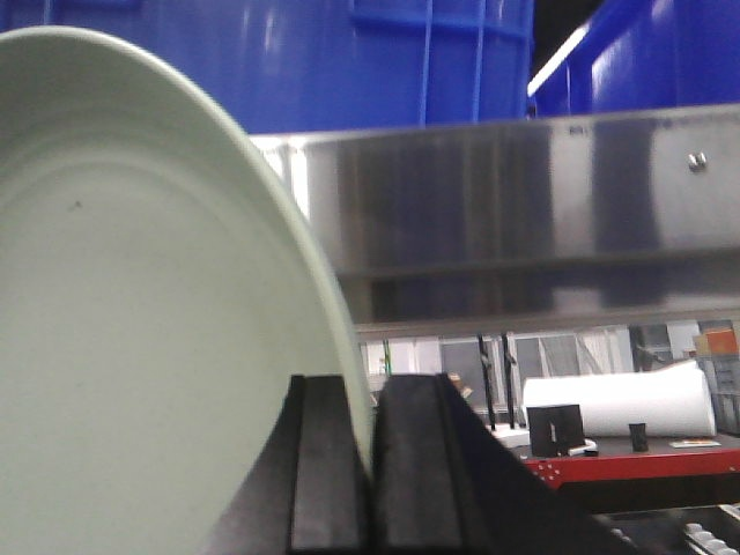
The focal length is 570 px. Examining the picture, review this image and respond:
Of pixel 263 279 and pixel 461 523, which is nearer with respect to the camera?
pixel 461 523

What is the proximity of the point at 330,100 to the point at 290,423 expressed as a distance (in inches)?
9.11

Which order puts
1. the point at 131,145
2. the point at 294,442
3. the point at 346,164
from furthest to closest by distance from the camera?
the point at 346,164 > the point at 131,145 > the point at 294,442

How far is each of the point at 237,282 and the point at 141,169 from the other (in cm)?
4.4

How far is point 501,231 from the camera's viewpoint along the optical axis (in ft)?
0.796

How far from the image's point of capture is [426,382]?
0.105 m

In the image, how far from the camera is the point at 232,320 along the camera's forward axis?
0.151 m

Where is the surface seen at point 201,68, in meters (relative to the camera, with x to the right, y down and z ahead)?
(-0.088, -0.099, 0.301)

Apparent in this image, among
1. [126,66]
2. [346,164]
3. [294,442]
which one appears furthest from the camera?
[346,164]

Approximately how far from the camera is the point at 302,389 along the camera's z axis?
0.106 metres

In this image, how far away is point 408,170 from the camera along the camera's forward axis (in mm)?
249

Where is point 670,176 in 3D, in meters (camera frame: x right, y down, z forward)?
(0.129, -0.035, 0.249)

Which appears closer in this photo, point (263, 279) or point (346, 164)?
point (263, 279)

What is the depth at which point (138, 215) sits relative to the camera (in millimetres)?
163

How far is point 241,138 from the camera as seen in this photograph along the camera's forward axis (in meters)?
0.121

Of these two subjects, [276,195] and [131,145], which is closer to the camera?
[276,195]

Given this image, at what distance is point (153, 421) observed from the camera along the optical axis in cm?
15.7

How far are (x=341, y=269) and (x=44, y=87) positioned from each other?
125 millimetres

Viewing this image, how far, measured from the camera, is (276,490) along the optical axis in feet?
0.265

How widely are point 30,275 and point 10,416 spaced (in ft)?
0.139

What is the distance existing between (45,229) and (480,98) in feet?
0.693

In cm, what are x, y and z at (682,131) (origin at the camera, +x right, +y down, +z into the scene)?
(13.5, -5.5, 25.1)

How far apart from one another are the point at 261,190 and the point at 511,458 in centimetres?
8.1
